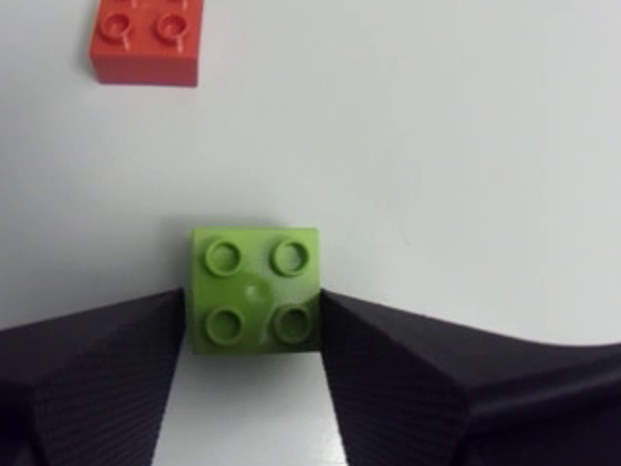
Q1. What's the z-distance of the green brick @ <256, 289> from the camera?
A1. Approximately 99 mm.

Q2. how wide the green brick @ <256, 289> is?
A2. Approximately 30 mm.

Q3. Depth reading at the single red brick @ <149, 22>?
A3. Approximately 118 mm.

